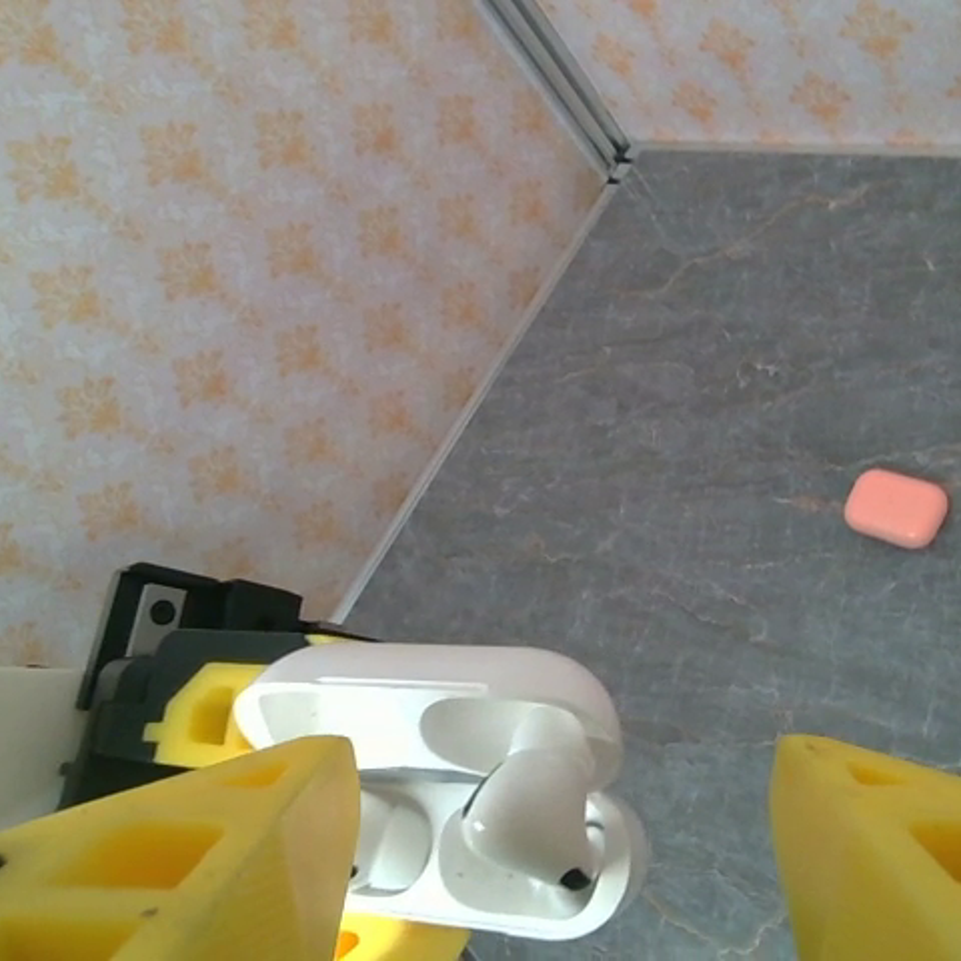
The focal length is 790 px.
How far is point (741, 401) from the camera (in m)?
0.628
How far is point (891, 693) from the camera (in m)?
0.467
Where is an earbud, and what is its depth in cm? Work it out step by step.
Position in the image: (523, 819)
Edge pixels: (519, 871), (573, 716)
Apparent size = sqrt((573 - 519)**2 + (871 - 716)**2) = 164 px
Real size ~ 2.1 cm
Depth = focal length * real size / apparent size = 790 * 2.1 / 164 = 10.1 cm
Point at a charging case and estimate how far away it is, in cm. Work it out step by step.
Position in the image: (429, 715)
Edge pixels: (437, 924), (445, 646)
Apparent size = sqrt((445 - 437)**2 + (924 - 646)**2) = 278 px
Real size ~ 4.1 cm
Depth = focal length * real size / apparent size = 790 * 4.1 / 278 = 11.7 cm
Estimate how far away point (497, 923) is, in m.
0.111
